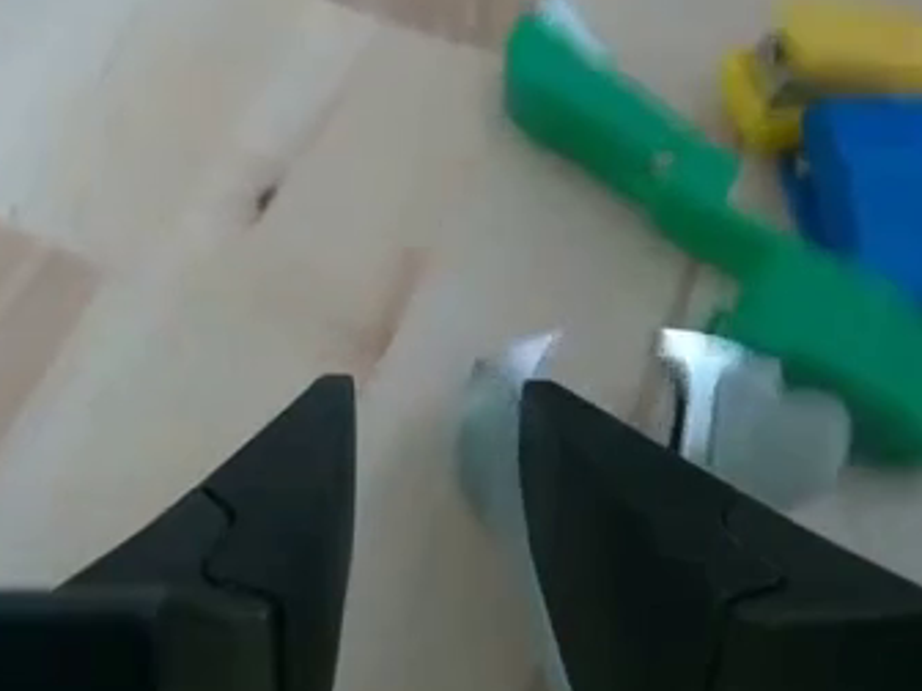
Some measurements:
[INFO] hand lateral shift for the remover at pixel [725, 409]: 0.04 m right.
